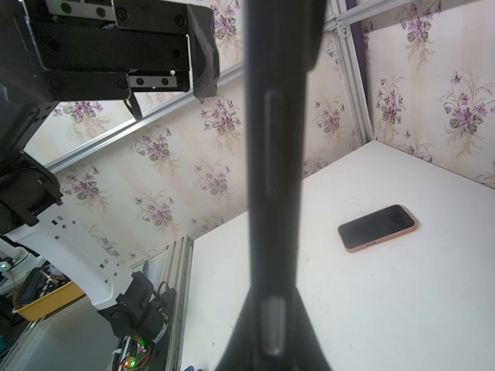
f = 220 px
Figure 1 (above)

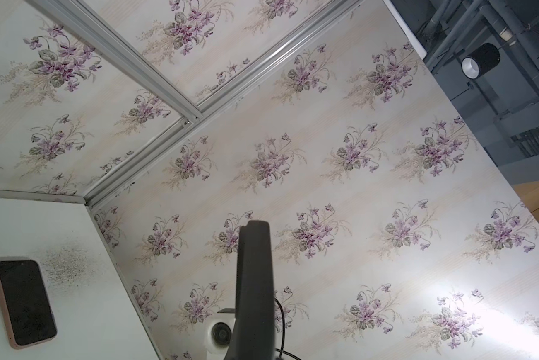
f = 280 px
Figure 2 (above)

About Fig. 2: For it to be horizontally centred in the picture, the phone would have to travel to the right.
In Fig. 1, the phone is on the right.
